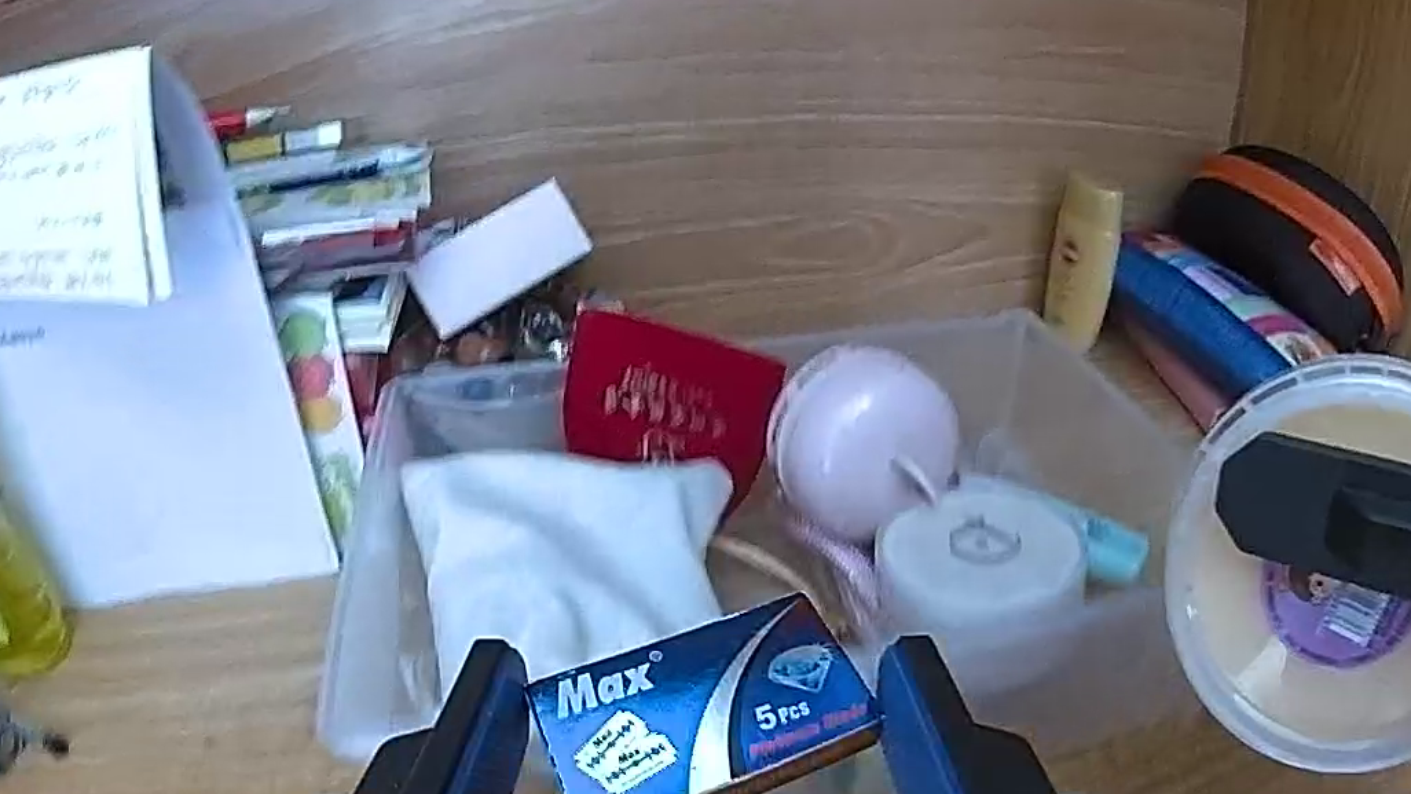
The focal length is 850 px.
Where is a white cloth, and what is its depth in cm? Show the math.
Location: (572, 558)
Edges: (426, 575), (707, 542)
Size in the image = sqrt((707 - 426)^2 + (575 - 542)^2) = 283 px
Actual size ≈ 8.7 cm
Distance from the camera = focal length * actual size / size in the image = 850 * 8.7 / 283 = 26.1 cm
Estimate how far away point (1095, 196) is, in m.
0.42
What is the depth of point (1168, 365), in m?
0.43
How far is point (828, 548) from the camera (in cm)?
28.9
